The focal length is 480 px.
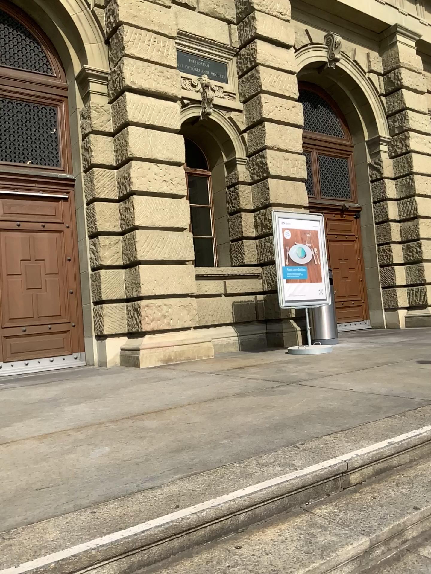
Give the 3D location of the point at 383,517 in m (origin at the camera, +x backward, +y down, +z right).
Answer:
(-1.85, 0.92, 0.65)

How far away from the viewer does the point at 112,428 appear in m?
2.99

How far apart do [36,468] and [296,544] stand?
1.30m

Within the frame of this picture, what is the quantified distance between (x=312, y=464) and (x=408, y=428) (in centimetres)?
67

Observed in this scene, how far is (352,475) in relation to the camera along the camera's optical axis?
2.19 meters

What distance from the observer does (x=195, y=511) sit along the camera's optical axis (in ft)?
5.54

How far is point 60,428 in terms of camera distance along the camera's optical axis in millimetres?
3146

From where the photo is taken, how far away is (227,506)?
1741mm

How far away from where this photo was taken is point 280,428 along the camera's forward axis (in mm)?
2697

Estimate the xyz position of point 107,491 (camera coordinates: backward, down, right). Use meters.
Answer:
(-1.93, 0.85, -0.43)

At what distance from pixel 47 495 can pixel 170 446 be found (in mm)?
713

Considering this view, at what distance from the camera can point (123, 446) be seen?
2.55 metres

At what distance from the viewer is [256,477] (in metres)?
1.96

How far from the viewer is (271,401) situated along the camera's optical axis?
3432 millimetres

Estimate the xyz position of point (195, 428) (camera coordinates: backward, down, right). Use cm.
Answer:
(-283, 87, -11)
